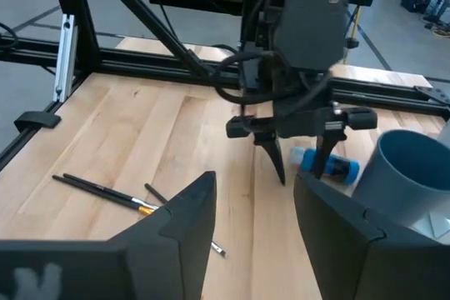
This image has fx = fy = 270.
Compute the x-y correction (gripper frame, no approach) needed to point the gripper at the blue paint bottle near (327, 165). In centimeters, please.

Right 11.8 centimeters, down 9.4 centimeters.

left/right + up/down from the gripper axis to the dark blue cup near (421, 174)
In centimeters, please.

Right 18.7 centimeters, down 6.7 centimeters.

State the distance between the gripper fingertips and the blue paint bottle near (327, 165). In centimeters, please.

29.2 centimeters.

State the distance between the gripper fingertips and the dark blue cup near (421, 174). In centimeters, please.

25.7 centimeters.

